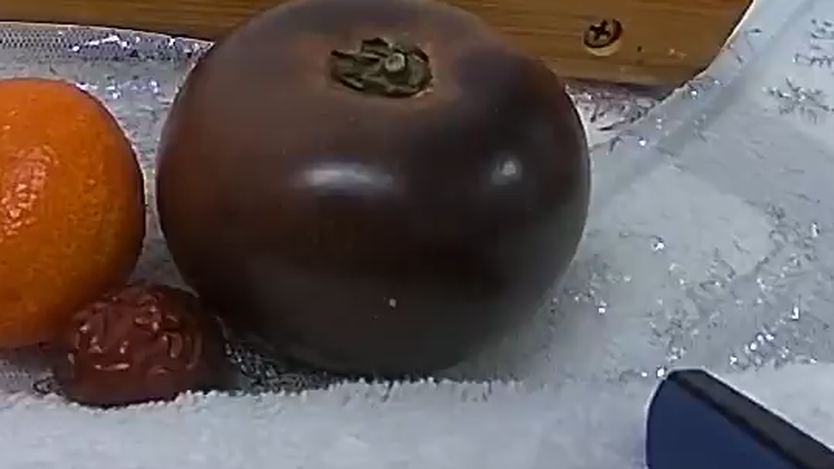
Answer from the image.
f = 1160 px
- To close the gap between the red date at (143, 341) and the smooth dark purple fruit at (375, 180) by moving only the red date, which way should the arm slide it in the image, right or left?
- right
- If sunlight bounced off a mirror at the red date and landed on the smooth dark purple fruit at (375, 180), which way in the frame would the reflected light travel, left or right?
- right
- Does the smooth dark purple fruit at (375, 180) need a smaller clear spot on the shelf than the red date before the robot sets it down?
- no
